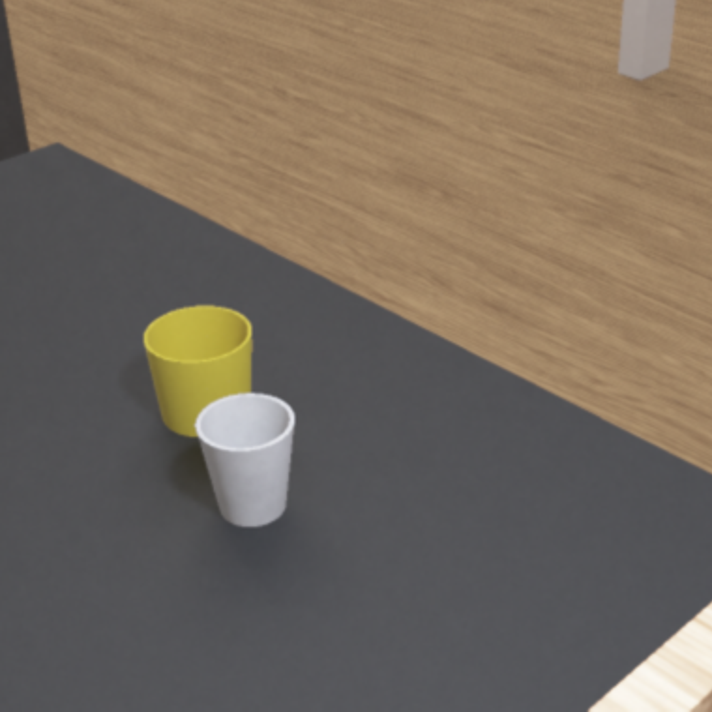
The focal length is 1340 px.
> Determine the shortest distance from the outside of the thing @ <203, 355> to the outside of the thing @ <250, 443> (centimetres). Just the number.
5.8
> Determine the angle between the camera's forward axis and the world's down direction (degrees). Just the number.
57
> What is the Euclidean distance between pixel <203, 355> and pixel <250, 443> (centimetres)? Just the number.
14.9
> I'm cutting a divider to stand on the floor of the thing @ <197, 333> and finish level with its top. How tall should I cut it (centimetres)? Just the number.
7.0
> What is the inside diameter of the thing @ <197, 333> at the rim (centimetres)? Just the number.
8.3
